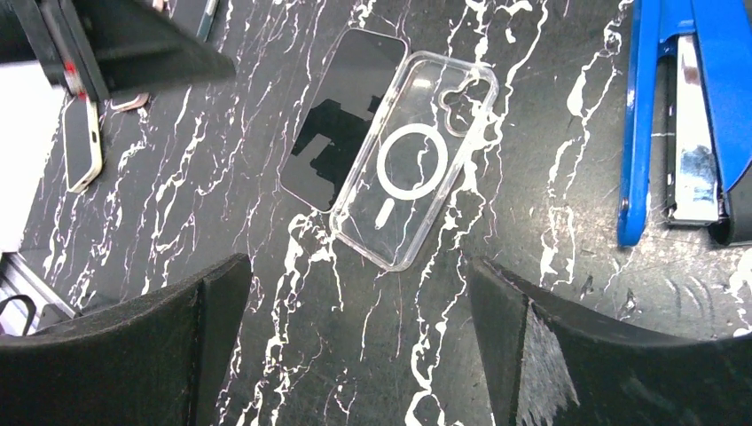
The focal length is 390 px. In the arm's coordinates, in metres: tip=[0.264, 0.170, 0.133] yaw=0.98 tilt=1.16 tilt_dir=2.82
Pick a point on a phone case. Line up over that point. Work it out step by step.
Phone case: at (417, 169)
Going straight down, the gripper lands at: (459, 276)
Gap right in the picture ≈ -0.027 m
Gap up in the picture ≈ 0.077 m
Picture right, in the arm's axes = (cos(yaw), sin(yaw)) = (cos(0.98), sin(0.98)) = (0.557, 0.830)
Picture up, in the arm's axes = (-sin(yaw), cos(yaw)) = (-0.830, 0.557)
Move = gap right × picture right + gap up × picture up = -0.027 × (0.557, 0.830) + 0.077 × (-0.830, 0.557) = (-0.079, 0.020) m
New position = tip + move = (0.264, 0.170) + (-0.079, 0.020) = (0.185, 0.190) m
Length of the move = √((-0.079)² + 0.020²) = 0.081 m
Lined up to begin with (within 0.02 m)? 0.081 ≥ 0.02, so no
